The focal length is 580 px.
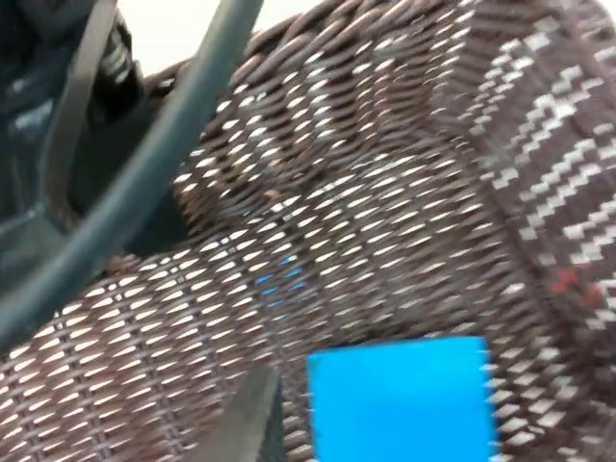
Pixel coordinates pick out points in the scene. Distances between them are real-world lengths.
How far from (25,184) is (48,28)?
4.5 centimetres

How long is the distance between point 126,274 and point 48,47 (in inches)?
6.23

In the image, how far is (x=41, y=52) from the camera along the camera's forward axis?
0.484ft

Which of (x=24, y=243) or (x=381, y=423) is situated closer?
(x=24, y=243)

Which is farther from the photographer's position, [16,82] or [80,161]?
[80,161]

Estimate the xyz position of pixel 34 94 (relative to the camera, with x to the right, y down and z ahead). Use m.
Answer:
(-0.066, -0.037, 0.143)

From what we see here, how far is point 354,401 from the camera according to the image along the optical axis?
177 millimetres

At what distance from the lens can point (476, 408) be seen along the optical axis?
0.575 ft

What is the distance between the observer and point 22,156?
134mm

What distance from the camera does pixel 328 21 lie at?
0.205 m

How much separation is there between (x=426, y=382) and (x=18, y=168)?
0.408ft

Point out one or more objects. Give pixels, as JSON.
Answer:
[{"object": "basket weave", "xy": [385, 220]}]

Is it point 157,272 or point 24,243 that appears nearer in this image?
point 24,243

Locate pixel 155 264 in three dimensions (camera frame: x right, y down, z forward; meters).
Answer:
(-0.076, 0.008, 0.293)

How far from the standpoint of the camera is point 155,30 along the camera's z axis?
424 millimetres

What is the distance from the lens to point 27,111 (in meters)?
0.141

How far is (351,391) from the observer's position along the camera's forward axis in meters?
0.177
